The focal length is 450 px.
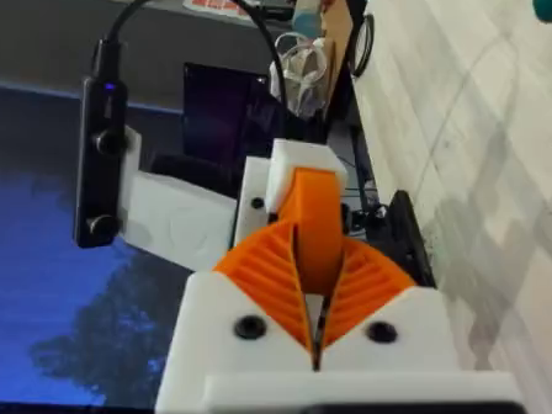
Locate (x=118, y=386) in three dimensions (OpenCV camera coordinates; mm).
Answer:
(-724, 831, 2132)

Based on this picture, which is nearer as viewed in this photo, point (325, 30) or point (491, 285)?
point (491, 285)

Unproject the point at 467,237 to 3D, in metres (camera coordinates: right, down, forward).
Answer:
(0.161, 0.025, 0.370)

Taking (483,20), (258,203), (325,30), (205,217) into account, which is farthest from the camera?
(325,30)

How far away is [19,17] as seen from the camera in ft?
9.38

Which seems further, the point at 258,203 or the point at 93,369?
the point at 93,369

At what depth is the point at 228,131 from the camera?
2104mm

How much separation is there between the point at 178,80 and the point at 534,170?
3277mm

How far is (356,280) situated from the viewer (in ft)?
0.47

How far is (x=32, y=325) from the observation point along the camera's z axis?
86.86 inches

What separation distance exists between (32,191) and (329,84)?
204.2cm

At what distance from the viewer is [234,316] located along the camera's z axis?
4.90 inches

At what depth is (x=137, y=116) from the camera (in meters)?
3.40

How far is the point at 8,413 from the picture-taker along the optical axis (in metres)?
1.63

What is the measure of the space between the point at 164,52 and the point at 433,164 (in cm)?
307.0

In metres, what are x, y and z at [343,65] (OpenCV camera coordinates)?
(0.197, -0.414, 1.309)

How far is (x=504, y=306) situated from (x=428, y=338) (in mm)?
230

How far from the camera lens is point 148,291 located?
246.2 cm

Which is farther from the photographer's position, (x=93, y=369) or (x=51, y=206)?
(x=51, y=206)

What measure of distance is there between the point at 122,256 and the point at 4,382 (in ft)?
2.58

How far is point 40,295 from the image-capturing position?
7.561 feet

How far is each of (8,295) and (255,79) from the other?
1.59 m

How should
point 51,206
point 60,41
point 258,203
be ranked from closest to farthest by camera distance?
point 258,203
point 51,206
point 60,41
